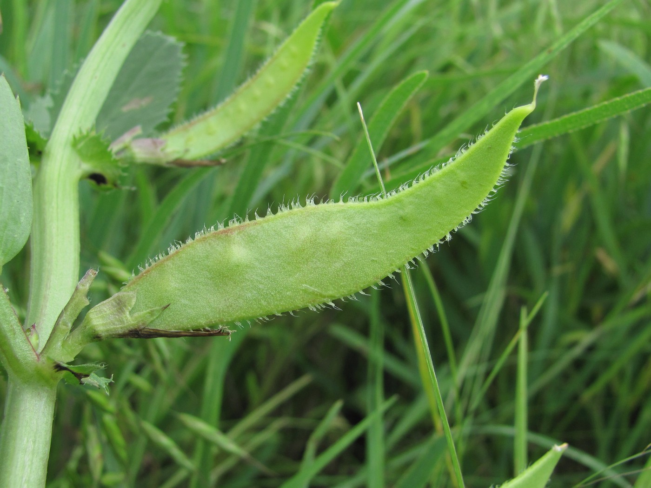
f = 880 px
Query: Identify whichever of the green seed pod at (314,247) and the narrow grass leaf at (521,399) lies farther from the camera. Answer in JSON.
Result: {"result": "narrow grass leaf"}
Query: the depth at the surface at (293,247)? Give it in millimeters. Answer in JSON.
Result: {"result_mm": 96}
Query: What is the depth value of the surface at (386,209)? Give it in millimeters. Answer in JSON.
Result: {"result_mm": 95}
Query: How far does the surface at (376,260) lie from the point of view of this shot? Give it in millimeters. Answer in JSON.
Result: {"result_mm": 95}
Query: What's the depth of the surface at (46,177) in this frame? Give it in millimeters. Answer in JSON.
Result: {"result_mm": 105}
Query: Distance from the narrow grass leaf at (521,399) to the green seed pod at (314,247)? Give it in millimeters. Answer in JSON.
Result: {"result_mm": 47}
